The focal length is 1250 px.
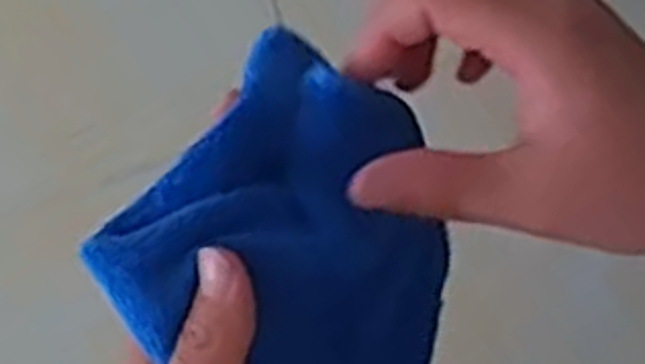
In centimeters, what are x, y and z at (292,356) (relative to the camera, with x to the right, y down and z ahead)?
(-0.9, 5.1, 35.9)

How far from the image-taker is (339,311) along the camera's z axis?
369mm

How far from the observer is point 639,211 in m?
0.34

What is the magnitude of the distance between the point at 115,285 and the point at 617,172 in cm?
14.0

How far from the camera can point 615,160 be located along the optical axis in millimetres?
337

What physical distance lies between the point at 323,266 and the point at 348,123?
42mm

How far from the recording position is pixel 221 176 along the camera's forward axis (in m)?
0.35

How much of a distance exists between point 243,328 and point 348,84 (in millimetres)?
76

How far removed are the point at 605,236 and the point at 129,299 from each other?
13.2 centimetres

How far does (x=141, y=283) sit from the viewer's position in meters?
0.34

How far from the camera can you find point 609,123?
333mm

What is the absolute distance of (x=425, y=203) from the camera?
0.34 meters

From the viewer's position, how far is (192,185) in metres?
0.35

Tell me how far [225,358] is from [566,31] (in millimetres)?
127

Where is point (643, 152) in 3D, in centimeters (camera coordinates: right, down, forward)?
(8.8, -0.8, 33.9)

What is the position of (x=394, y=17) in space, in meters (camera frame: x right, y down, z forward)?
(0.020, -0.045, 0.346)

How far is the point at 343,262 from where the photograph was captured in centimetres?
35.9
